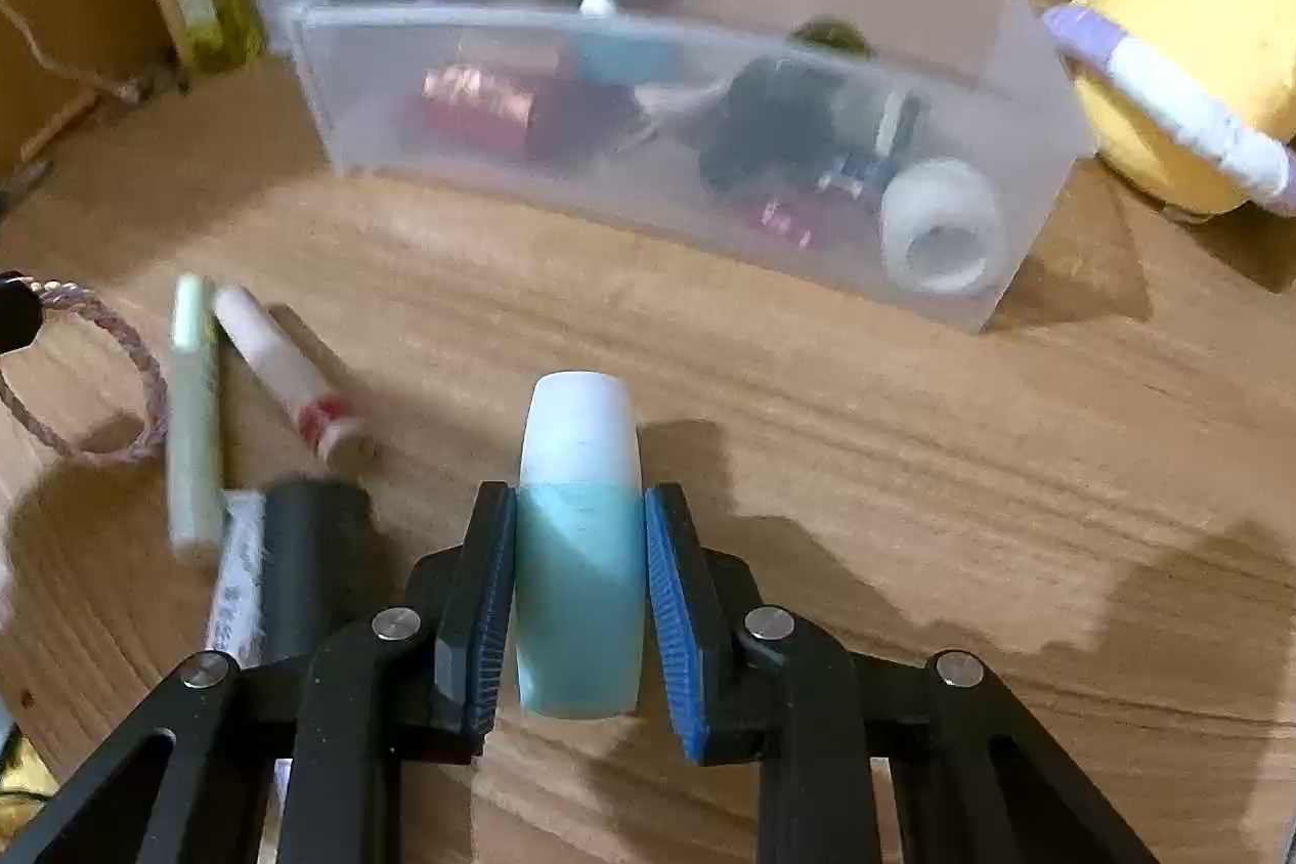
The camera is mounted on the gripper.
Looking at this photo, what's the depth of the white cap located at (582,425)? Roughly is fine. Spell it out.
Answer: thirteen centimetres
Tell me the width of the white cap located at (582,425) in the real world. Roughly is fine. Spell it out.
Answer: two centimetres
